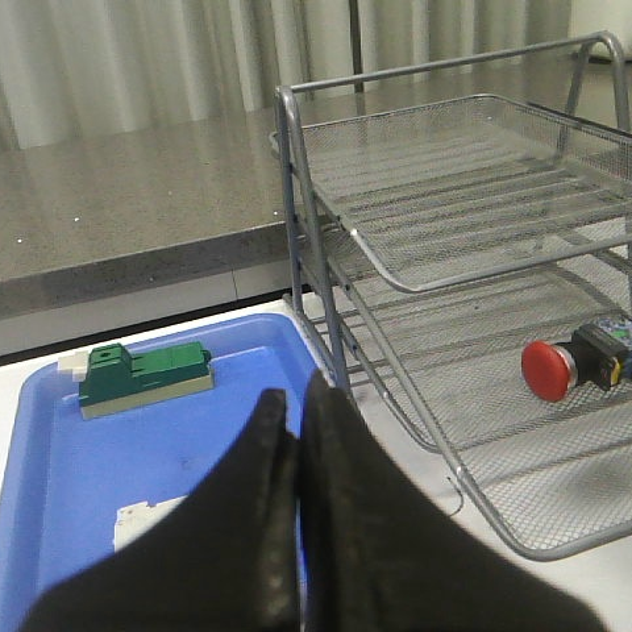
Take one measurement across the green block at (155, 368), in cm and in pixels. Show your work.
Physical span ≈ 11.8 cm
Edge pixels: (79, 385), (210, 356)
Span in pixels = √((210 - 79)² + (385 - 356)²) = 134 px
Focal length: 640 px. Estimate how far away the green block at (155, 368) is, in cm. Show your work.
Depth = focal length × physical span / span in pixels = 640 × 11.8 / 134 = 56.4 cm
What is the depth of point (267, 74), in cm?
131.7
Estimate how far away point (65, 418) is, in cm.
59.5
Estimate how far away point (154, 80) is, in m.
1.268
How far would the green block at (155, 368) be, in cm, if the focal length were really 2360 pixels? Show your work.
Depth = focal length × physical span / span in pixels = 2360 × 11.8 / 134 = 207.8 cm
